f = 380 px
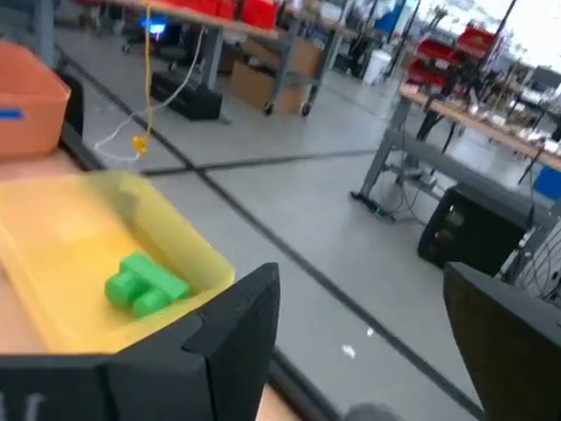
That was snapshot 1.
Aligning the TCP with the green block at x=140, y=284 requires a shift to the left.
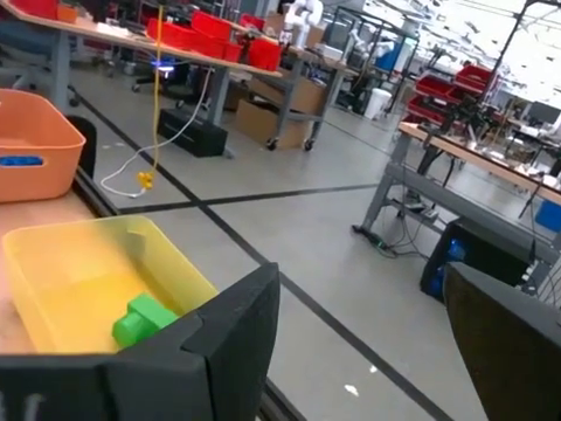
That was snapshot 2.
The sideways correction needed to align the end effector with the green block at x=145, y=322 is 6.6 inches left.
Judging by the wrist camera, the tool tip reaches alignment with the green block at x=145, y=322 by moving down.
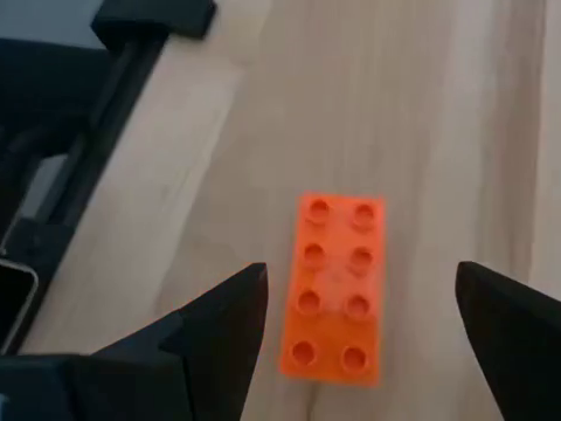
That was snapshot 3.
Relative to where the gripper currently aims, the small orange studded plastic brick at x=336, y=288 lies 0.3 inches left and 0.5 inches down.
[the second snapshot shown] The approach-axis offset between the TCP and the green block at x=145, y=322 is 7.0 inches.
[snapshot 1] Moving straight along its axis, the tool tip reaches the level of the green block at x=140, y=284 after 7.1 inches.
